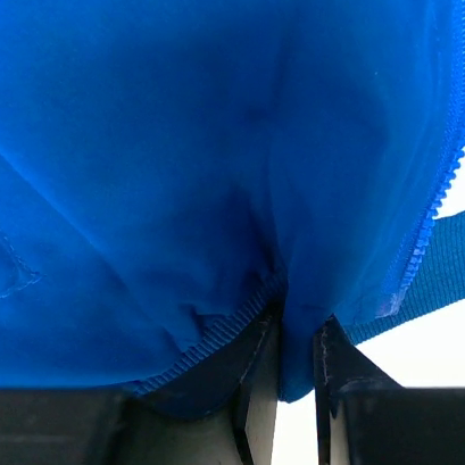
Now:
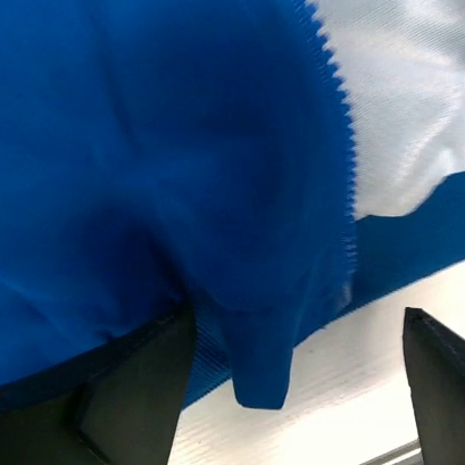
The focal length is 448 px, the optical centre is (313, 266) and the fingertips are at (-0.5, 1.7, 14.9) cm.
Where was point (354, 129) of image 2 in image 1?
out of view
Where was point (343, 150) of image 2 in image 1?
[455, 148]
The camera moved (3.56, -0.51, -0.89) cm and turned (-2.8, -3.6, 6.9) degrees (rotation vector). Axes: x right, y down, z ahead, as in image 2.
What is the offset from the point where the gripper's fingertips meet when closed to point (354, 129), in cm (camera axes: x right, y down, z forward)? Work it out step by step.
Same point in image 1: out of view, so can't triangulate
Estimated depth ≈ 13.1 cm
Right of the camera = (x − centre x) × depth / focal length = (354 − 313) × 13.1 / 448 = 1.2 cm
Down from the camera = (y − centre y) × depth / focal length = (129 − 266) × 13.1 / 448 = -4.0 cm
Offset = (right, down, depth) − fingertips = (1.2, -4.0, 13.1) − (-0.5, 1.7, 14.9) = (1.7, -5.7, -1.8) cm
Would the fingertips close on that exact spot? no
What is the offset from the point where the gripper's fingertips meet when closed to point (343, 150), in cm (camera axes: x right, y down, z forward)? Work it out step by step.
Same point in image 1: (455, 148)
Lens distortion: small
Without the rotation = (455, 148) rotated by (2.8, 3.6, -6.9) degrees = (472, 103)
Shift in x = 472 − 343 = 129 px
Pixels from centre = 472 − 313 = 159 px
Depth = (focal length × move right − pixels from centre × move ahead) / shift = (448 × 3.56 − 159 × (-0.89)) / 129 = (1594.88 − (-141.51)) / 129 = 1736.39 / 129 = 13.5 cm
Right of the camera = (x − centre x) × depth / focal length = (343 − 313) × 13.5 / 448 = 0.9 cm
Down from the camera = (y − centre y) × depth / focal length = (150 − 266) × 13.5 / 448 = -3.5 cm
Offset = (right, down, depth) − fingertips = (0.9, -3.5, 13.5) − (-0.5, 1.7, 14.9) = (1.4, -5.2, -1.4) cm
Would the fingertips close on that exact spot? no
